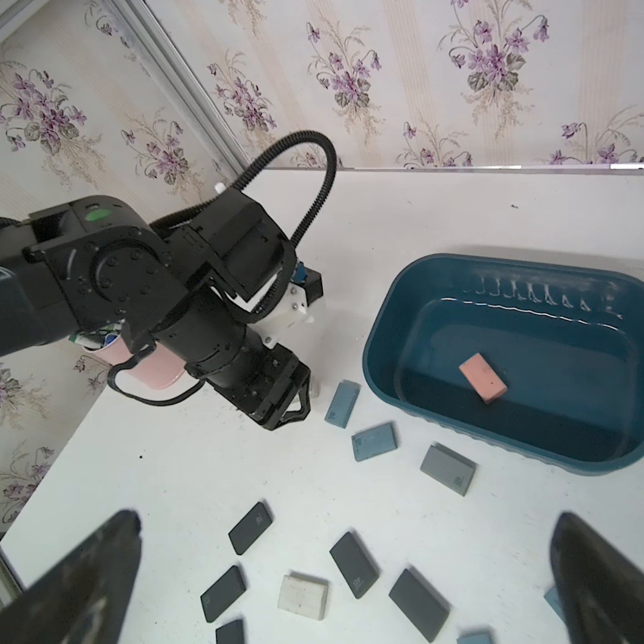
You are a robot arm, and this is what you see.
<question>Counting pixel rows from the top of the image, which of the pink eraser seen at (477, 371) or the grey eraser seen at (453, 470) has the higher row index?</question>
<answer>The grey eraser</answer>
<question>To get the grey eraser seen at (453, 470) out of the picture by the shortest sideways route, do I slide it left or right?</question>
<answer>Right</answer>
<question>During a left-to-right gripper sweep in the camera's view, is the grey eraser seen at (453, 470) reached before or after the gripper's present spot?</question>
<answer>After</answer>
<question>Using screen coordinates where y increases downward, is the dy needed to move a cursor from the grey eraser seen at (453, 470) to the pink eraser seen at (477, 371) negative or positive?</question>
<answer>Negative</answer>
